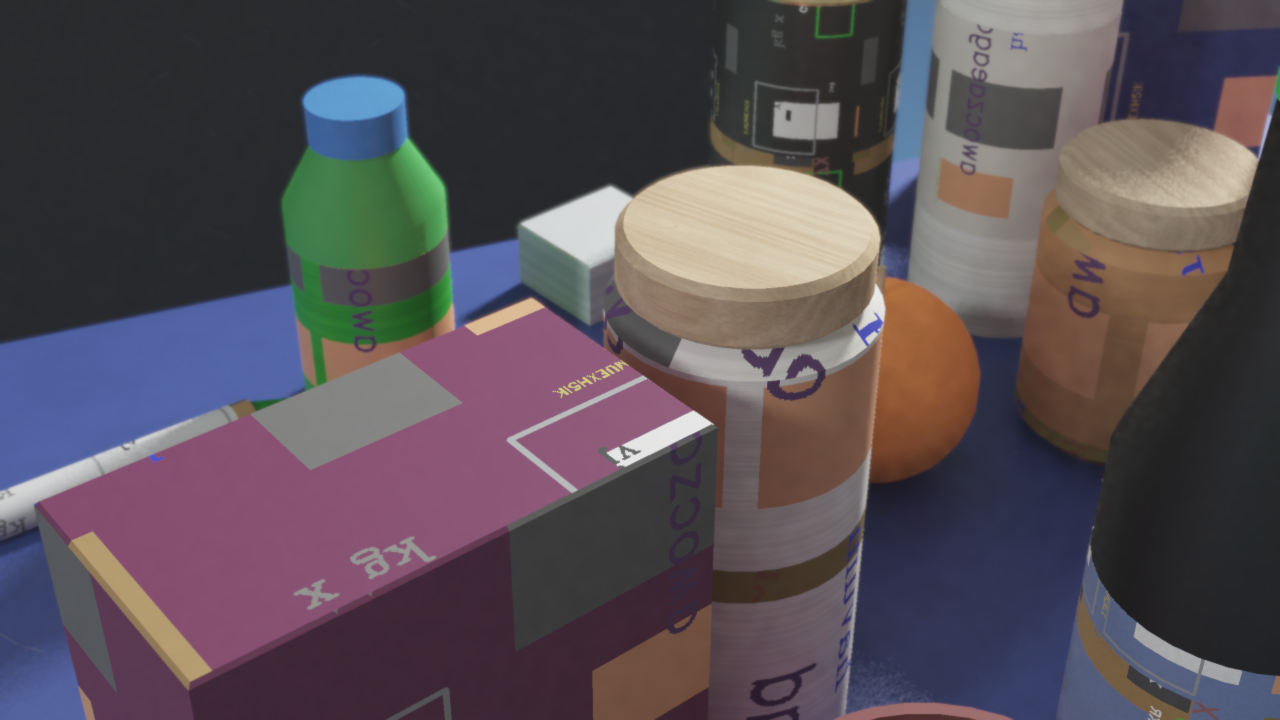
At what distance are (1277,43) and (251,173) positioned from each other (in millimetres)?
592

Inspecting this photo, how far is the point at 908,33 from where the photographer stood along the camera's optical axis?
9.968ft

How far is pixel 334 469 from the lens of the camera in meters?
0.307

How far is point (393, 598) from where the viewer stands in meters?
0.283

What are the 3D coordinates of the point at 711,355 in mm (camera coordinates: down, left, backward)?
(-1, -15, -361)

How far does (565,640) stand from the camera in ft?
1.044

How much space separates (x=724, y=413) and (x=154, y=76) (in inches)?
26.49

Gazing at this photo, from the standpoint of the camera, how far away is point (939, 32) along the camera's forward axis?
22.50 inches

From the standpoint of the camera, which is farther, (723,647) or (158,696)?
(723,647)

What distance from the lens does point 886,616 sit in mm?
491

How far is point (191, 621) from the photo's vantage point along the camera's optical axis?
0.900 feet

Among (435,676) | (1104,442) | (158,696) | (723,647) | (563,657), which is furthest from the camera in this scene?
(1104,442)

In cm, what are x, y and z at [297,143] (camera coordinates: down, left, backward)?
(-12.6, 20.0, -100.5)

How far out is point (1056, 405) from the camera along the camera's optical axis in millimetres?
541

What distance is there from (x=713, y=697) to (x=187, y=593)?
0.165 metres

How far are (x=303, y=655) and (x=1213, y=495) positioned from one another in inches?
6.19

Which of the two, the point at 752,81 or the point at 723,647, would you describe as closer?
the point at 723,647

